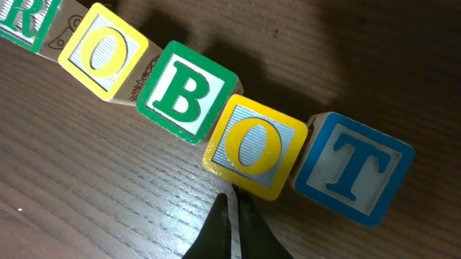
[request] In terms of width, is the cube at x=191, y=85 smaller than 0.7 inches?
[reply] no
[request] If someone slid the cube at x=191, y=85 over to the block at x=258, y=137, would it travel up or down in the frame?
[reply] down
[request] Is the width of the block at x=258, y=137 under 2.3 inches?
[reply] yes
